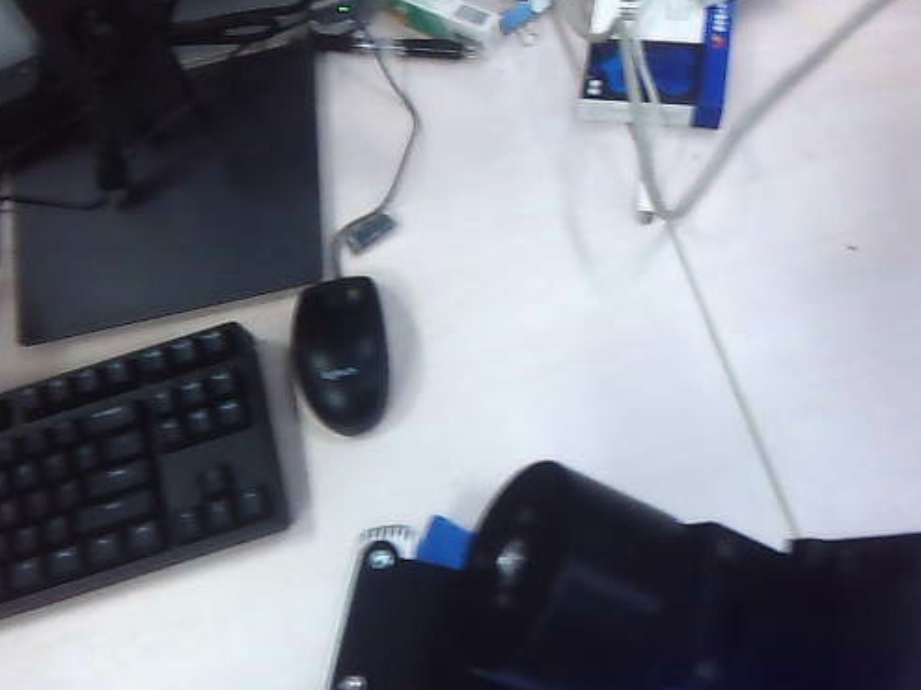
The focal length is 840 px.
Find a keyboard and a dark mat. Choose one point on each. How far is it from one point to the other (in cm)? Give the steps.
Keyboard: pixel (28, 493), depth: about 51.9 cm
Dark mat: pixel (176, 193), depth: about 62.6 cm
Gap in the image plane: about 21.5 cm
Depth gap = 62.6 - 51.9 = 10.7 cm
Distance = sqrt(gap in the image plane^2 + depth gap^2) = sqrt(21.5^2 + 10.7^2) = 24.0 cm
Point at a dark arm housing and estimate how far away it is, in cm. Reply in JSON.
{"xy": [698, 640], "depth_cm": 20.4}
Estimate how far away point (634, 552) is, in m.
0.211
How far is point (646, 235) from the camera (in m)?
0.561
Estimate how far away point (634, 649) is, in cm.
20.5
